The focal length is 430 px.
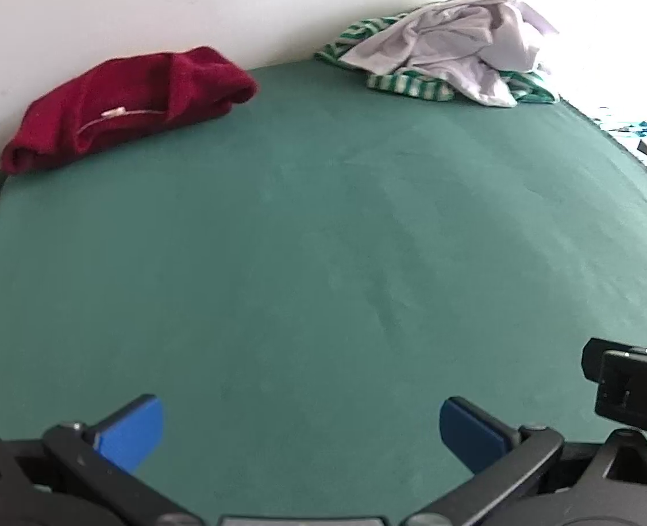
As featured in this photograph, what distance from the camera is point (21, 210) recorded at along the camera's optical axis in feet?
1.235

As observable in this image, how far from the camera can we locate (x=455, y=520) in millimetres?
59

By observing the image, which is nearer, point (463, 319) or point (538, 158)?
point (463, 319)

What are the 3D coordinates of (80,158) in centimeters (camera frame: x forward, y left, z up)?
(43.5, 28.1, 12.7)

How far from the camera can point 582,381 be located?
0.799 ft

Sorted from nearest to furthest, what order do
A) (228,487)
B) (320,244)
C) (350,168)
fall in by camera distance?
(228,487) < (320,244) < (350,168)

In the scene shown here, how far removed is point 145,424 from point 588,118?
2.134 ft

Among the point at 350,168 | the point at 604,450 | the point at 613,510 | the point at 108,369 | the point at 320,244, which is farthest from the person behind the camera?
the point at 350,168

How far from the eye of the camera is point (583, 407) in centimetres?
23.0

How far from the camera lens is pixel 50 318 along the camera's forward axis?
28.2cm

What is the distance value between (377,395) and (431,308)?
0.078m

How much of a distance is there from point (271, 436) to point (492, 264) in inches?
8.22

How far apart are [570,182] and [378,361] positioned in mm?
309

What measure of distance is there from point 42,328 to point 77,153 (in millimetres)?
239

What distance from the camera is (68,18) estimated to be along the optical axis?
44.6 centimetres

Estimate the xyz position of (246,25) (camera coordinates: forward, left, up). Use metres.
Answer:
(0.560, 0.109, 0.355)

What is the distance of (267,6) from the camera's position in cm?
54.9

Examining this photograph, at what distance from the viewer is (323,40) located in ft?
2.022

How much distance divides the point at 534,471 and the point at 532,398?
0.191 meters

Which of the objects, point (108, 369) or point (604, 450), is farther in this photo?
point (108, 369)

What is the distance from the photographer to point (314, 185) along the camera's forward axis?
0.385 meters

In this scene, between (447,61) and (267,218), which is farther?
(447,61)

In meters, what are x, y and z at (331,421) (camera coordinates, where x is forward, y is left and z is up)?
(0.233, -0.005, -0.090)
